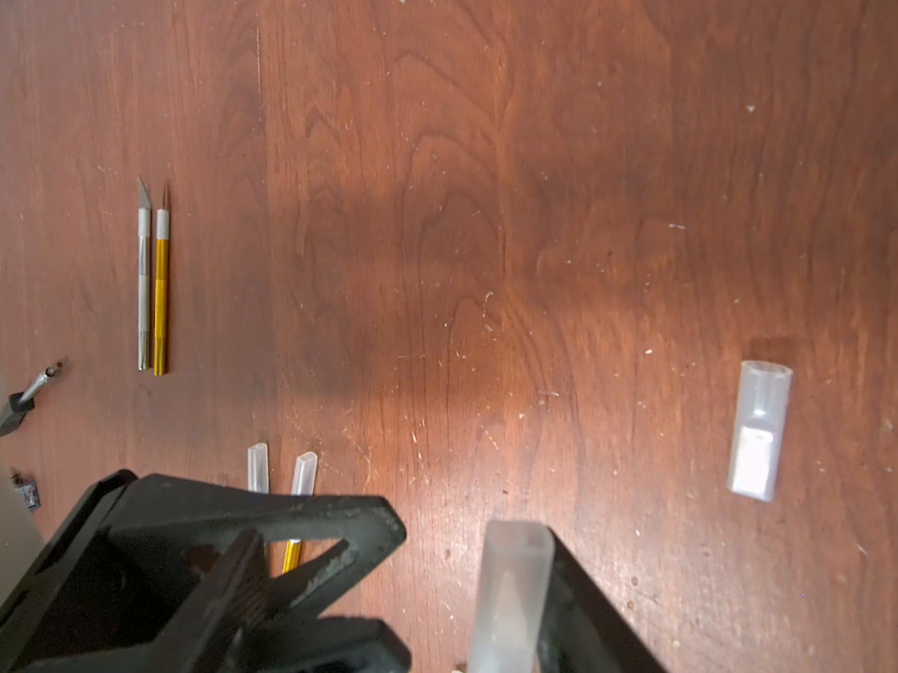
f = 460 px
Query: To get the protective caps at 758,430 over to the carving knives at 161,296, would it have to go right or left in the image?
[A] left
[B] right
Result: A
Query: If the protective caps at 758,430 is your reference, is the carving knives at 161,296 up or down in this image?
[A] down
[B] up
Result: B
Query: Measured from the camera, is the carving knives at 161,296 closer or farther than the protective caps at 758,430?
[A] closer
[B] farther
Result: B
